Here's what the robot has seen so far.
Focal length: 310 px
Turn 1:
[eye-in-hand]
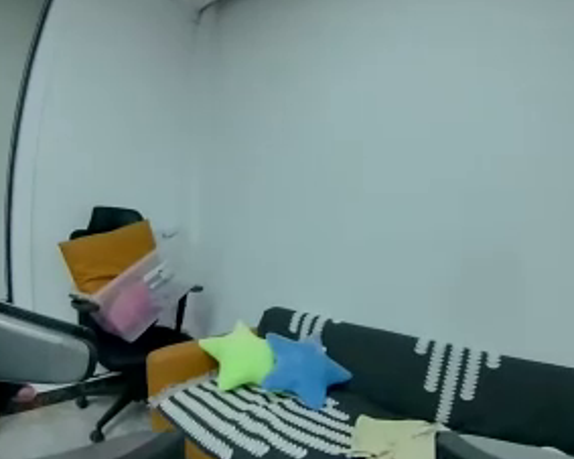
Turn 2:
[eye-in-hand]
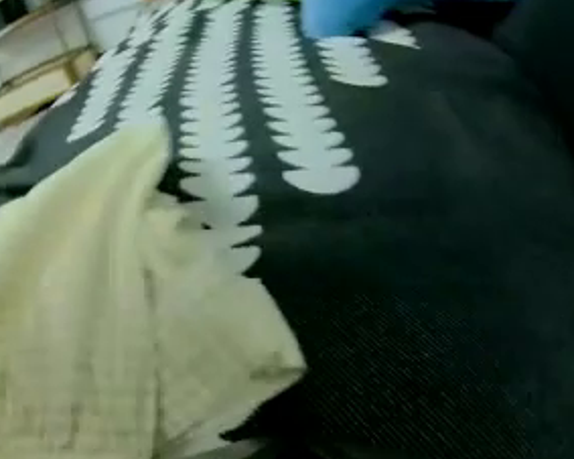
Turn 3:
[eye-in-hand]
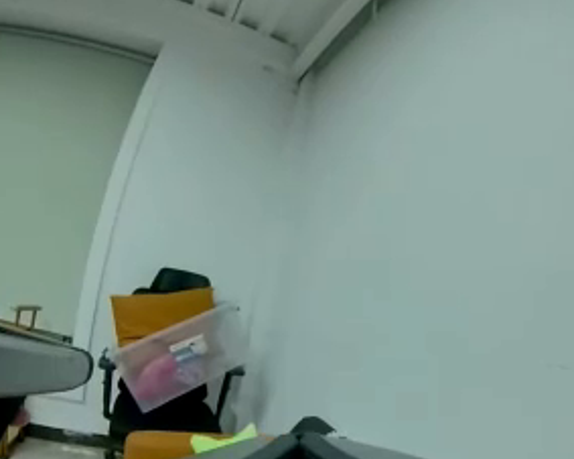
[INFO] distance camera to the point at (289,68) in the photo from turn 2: 0.9 ft
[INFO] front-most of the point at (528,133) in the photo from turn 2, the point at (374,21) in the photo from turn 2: The point at (528,133) in the photo from turn 2
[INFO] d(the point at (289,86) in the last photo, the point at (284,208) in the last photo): 2.8 ft
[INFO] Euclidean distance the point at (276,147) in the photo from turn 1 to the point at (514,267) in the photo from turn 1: 4.1 ft
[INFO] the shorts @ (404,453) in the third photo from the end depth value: 2.2 ft
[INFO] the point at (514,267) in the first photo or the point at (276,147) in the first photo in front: The point at (514,267) in the first photo
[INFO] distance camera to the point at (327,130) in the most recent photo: 5.4 ft
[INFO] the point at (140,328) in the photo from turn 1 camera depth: 4.4 ft
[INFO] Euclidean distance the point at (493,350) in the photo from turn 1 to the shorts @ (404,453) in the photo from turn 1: 1.7 ft
